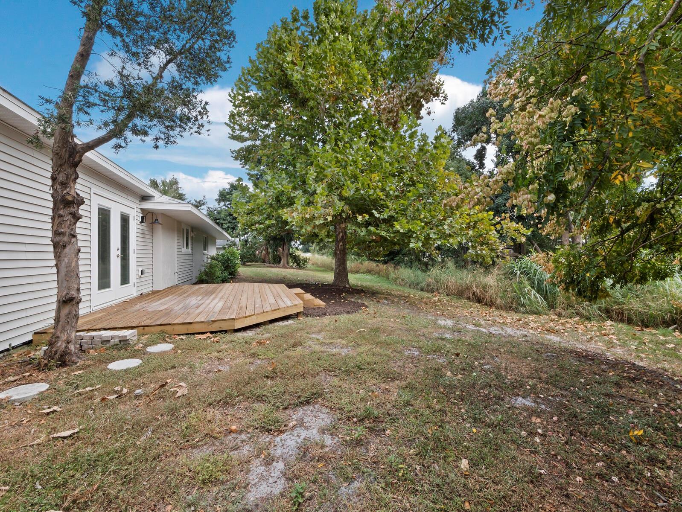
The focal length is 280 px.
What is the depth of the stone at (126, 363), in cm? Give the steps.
Opposite edges: (107, 367), (141, 361)
True size ≈ 37.4 cm
Apparent size = √((141 - 107)² + (367 - 361)²) = 35 px
Depth = focal length × true size / apparent size = 280 × 37.4 / 35 = 299.2 cm
